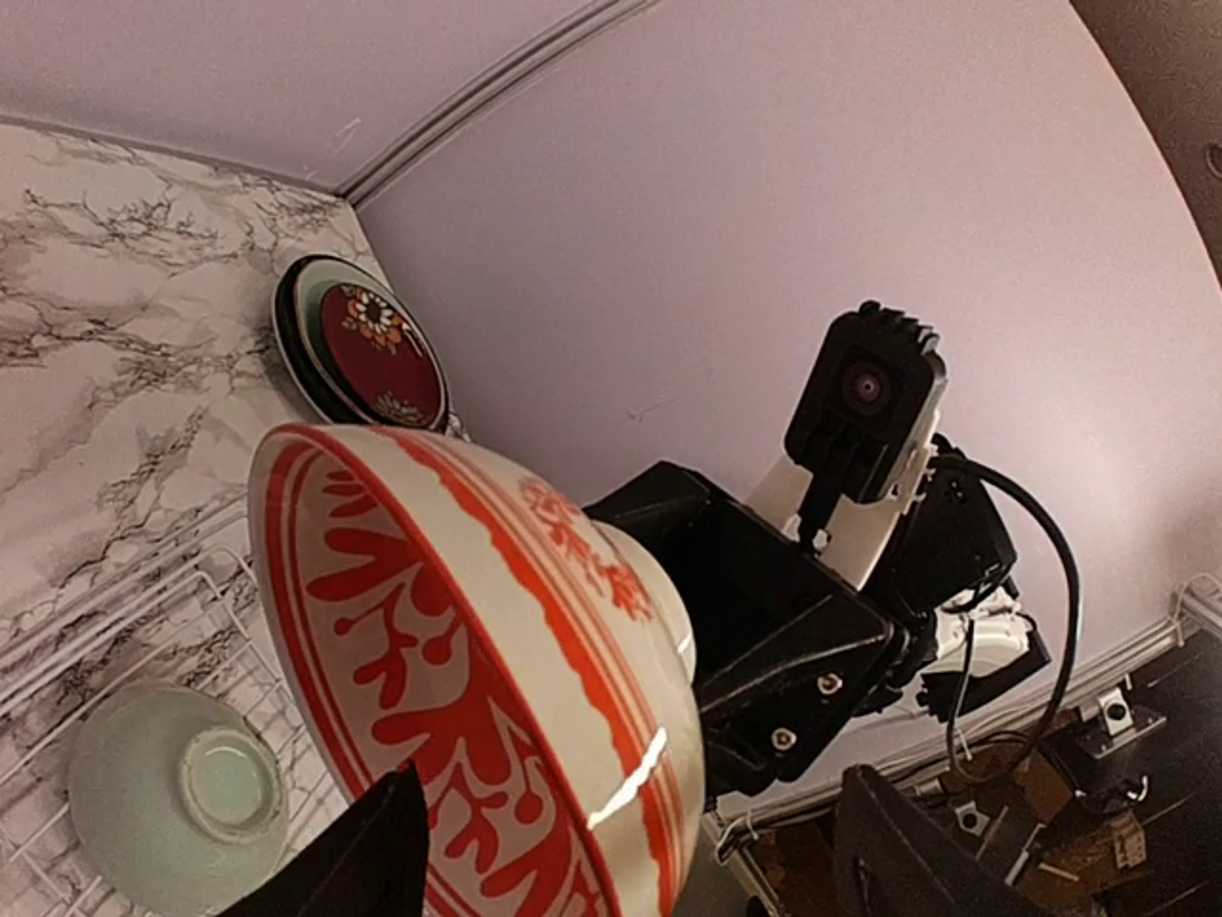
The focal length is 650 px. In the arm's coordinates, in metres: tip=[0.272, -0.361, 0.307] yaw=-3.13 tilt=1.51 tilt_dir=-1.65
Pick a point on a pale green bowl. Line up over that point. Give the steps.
Pale green bowl: at (176, 793)
Where the gripper would land: (67, 886)
Gap right in the image ≈ 0.005 m
Gap up in the image ≈ 0.048 m
Image right, in the arm's axes = (cos(yaw), sin(yaw)) = (cos(-3.13), sin(-3.13)) = (-1.000, -0.012)
Image up, in the arm's axes = (-sin(yaw), cos(yaw)) = (0.012, -1.000)
Move = gap right * image right + gap up * image up = 0.005 * (-1.000, -0.012) + 0.048 * (0.012, -1.000) = (-0.004, -0.048) m
New position = tip + move = (0.272, -0.361) + (-0.004, -0.048) = (0.268, -0.409) m
Distance to move = sqrt((-0.004)^2 + (-0.048)^2) = 0.048 m
Already lined up (within 0.02 m)? 0.048 >= 0.02, so no
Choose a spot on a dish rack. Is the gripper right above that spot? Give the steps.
Dish rack: at (176, 619)
Where the gripper would land: (67, 886)
Gap right in the image ≈ -0.021 m, after correcting for the viewing angle (in raw pixels, the point is right of the landing spot)
Gap up in the image ≈ 0.168 m
Image right, in the arm's axes = (cos(yaw), sin(yaw)) = (cos(-3.13), sin(-3.13)) = (-1.000, -0.012)
Image up, in the arm's axes = (-sin(yaw), cos(yaw)) = (0.012, -1.000)
Move = gap right * image right + gap up * image up = -0.021 * (-1.000, -0.012) + 0.168 * (0.012, -1.000) = (0.023, -0.168) m
New position = tip + move = (0.272, -0.361) + (0.023, -0.168) = (0.295, -0.529) m
Distance to move = sqrt(0.023^2 + (-0.168)^2) = 0.170 m
Lined up (within 0.02 m)? 0.170 >= 0.02, so no
